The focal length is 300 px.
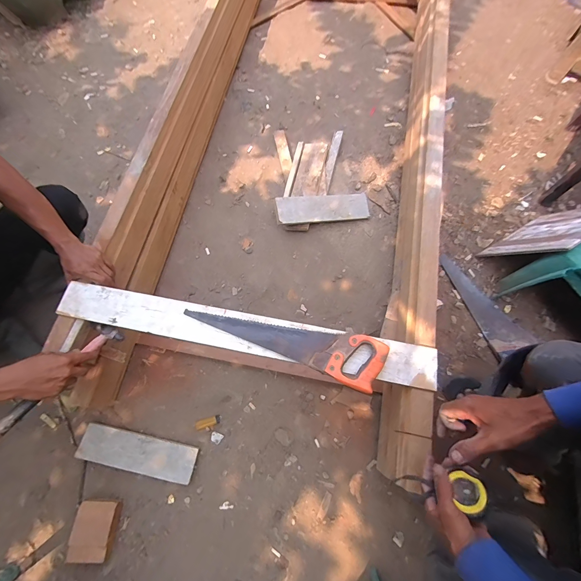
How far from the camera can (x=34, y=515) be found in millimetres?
831

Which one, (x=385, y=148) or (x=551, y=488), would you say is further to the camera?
(x=385, y=148)

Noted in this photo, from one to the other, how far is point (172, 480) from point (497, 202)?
53.45 inches

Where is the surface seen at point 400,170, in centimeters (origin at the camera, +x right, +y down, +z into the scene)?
(40.9, -44.6, 111.8)

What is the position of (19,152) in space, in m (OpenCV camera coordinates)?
(-1.056, -0.538, 1.173)

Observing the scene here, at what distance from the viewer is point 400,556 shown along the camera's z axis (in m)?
0.761

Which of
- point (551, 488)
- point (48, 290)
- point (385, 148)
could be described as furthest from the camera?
point (385, 148)

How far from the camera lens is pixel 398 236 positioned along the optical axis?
0.992 meters

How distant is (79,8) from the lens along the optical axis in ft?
4.493

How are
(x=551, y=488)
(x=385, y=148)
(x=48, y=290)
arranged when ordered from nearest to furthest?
(x=551, y=488)
(x=48, y=290)
(x=385, y=148)

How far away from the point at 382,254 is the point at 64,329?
3.090 feet

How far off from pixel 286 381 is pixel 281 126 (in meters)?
0.990

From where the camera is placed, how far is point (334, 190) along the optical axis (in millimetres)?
1131

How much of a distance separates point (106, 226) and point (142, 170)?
193 millimetres

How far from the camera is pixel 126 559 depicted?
2.605 ft

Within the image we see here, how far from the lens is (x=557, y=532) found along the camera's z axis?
0.743 meters

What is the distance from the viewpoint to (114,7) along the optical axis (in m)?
1.378

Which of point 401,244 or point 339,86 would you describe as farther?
point 339,86

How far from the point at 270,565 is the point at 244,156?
130.8 centimetres

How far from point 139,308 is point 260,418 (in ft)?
1.534

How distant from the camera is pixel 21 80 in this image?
127.7 cm

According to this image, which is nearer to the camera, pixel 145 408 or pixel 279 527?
pixel 279 527

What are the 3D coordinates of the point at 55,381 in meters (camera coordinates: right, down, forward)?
(-0.468, 0.182, 0.601)
